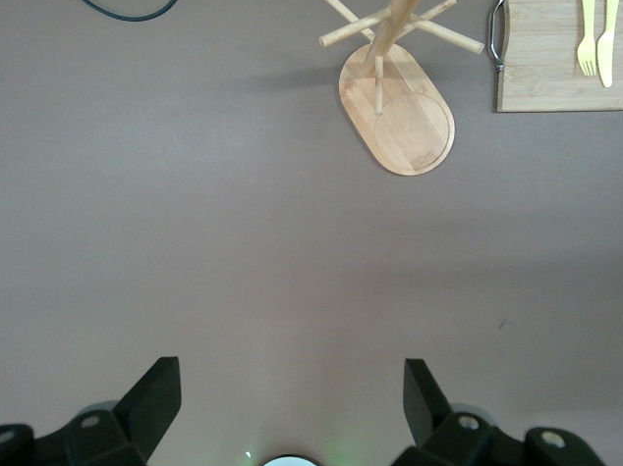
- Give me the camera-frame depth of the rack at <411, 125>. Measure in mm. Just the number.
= 599
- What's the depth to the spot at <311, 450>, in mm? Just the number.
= 702
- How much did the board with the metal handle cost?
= I can't tell the board's price from this photo.
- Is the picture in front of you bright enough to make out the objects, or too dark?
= Bright enough
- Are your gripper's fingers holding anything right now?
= No, nothing
